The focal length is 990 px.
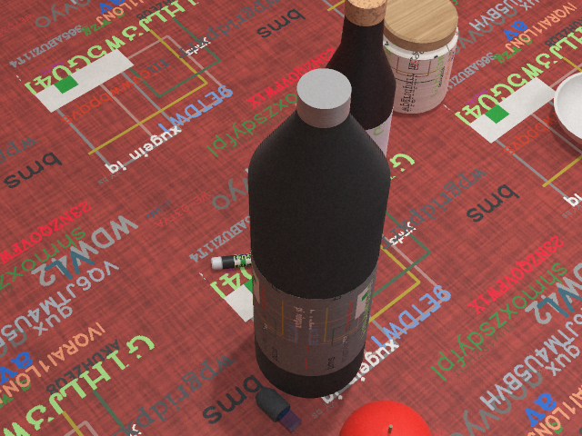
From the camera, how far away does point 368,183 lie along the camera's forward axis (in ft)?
1.907

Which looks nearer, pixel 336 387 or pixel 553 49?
pixel 336 387

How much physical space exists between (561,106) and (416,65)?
155 millimetres

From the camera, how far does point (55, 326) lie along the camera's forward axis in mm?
807

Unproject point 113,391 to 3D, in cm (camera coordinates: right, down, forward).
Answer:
(-14.0, 13.6, 77.5)

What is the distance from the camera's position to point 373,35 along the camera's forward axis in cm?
71.6

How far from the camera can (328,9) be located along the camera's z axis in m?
1.020

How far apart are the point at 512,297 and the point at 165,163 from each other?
0.331 m

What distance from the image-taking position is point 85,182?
0.891m

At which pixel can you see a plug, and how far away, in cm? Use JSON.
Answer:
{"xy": [277, 409], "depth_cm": 75.3}

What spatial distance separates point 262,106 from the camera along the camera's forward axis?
0.944 m

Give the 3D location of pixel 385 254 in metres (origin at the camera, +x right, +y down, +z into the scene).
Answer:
(0.081, 0.032, 0.850)

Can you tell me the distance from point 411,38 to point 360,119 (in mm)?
133

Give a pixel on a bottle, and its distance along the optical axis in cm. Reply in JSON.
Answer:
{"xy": [316, 240], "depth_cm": 58.8}

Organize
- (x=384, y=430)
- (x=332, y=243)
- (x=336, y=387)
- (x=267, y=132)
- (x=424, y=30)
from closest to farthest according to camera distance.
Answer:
(x=332, y=243), (x=384, y=430), (x=336, y=387), (x=424, y=30), (x=267, y=132)

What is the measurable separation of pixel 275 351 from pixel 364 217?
18.1 cm

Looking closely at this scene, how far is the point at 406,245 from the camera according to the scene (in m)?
0.856

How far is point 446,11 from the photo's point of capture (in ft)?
2.887

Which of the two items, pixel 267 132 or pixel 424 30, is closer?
pixel 424 30
